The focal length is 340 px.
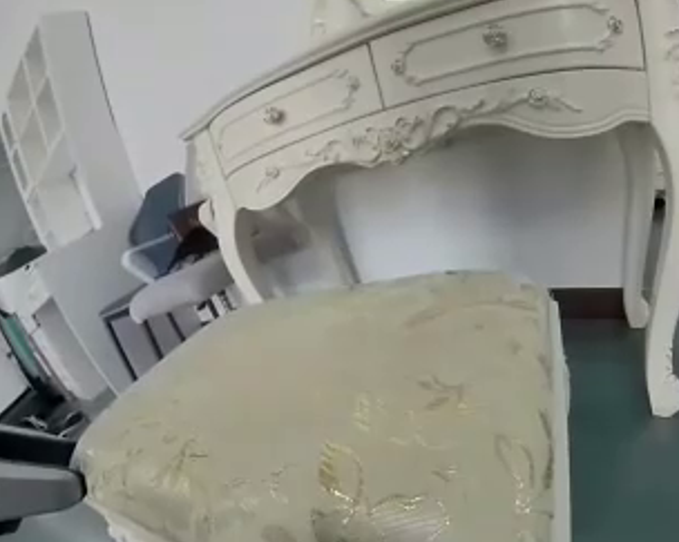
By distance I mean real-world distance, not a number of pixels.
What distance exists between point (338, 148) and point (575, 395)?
0.688m

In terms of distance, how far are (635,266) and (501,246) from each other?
377mm

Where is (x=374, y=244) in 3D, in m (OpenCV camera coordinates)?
(0.112, -0.091, 1.168)

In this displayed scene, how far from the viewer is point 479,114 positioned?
0.495 m

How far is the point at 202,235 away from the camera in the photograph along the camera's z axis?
3.571ft

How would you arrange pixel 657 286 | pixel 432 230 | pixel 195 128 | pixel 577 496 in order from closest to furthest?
pixel 577 496 < pixel 657 286 < pixel 195 128 < pixel 432 230

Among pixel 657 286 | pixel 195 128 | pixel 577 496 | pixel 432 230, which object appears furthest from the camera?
pixel 432 230

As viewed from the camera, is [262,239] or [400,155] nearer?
[400,155]

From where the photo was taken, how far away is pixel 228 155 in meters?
0.760

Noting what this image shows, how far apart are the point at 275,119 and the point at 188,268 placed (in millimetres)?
503

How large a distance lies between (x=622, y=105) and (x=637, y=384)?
0.557 m

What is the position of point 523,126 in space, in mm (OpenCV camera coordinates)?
(247, -228, 458)

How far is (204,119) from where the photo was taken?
0.760 m

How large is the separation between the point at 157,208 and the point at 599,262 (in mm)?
1687

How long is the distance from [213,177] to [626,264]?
101.8cm

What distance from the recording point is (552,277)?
86.8 cm

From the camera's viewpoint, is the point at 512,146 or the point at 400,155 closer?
the point at 400,155

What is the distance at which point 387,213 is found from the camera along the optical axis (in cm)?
110.7

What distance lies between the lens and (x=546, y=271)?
2.872 feet

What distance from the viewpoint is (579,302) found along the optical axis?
831mm

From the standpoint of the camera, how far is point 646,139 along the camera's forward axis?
570 millimetres

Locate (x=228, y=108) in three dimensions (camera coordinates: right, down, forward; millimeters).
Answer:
(-226, -331, 715)
